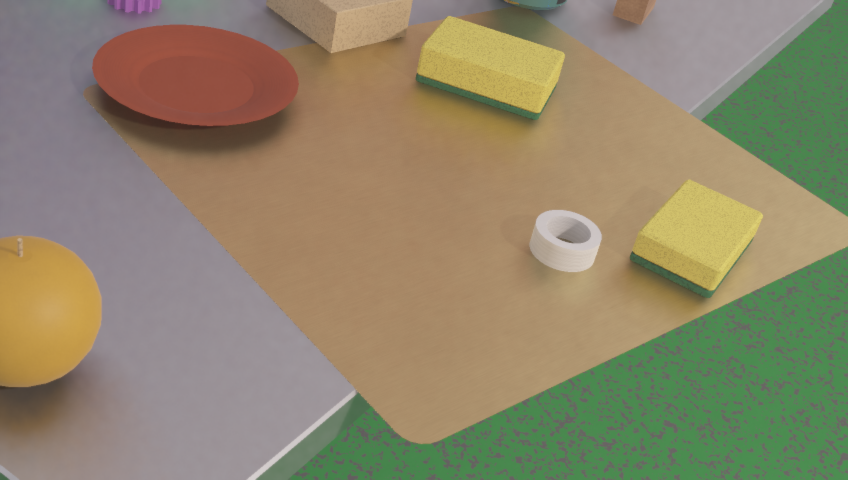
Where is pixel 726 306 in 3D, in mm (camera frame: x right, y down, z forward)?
(647, 142, 2422)

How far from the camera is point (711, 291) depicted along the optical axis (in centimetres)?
78.6

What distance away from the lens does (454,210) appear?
0.82 meters

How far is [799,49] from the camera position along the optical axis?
3.62 metres

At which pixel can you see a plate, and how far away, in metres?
(195, 75), 0.897 metres

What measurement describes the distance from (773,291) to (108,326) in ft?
6.81

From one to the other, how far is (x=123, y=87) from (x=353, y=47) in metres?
0.22

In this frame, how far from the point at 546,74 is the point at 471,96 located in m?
0.07

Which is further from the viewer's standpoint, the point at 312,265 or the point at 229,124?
the point at 229,124

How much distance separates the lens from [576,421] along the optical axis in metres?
2.05

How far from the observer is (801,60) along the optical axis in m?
3.56

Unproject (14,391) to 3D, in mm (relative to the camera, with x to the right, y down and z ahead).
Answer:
(-219, 81, 604)

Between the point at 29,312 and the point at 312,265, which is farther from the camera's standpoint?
the point at 312,265

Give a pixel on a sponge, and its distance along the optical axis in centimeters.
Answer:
(490, 67), 93.7 centimeters

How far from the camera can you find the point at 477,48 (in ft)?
3.15

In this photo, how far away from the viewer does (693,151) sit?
37.66 inches

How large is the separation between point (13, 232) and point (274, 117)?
0.777ft

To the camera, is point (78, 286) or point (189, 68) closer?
point (78, 286)

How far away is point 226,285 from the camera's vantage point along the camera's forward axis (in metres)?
0.71
